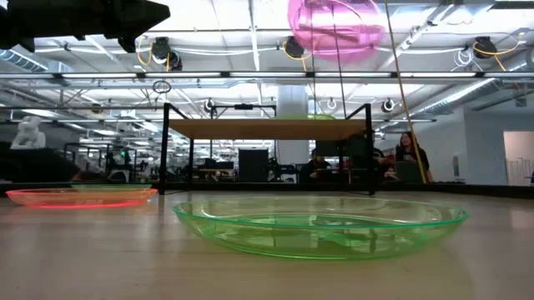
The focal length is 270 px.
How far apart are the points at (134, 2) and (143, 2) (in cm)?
1.3
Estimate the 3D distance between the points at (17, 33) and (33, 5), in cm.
4.5
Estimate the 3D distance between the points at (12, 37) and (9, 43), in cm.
5.3
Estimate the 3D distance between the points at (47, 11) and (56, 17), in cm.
1.1
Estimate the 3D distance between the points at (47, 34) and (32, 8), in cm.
3.7
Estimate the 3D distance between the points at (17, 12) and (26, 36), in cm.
3.1
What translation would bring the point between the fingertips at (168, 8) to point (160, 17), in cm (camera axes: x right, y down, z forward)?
-1.4, 1.3, 0.4
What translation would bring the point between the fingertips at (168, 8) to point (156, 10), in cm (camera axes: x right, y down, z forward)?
-1.2, 1.1, -1.6
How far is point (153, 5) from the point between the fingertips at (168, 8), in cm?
2.3
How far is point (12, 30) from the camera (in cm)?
37.7
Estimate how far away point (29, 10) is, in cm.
37.5
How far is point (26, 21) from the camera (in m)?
0.380
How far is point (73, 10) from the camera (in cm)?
38.5
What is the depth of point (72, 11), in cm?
38.5
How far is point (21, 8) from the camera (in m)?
0.373
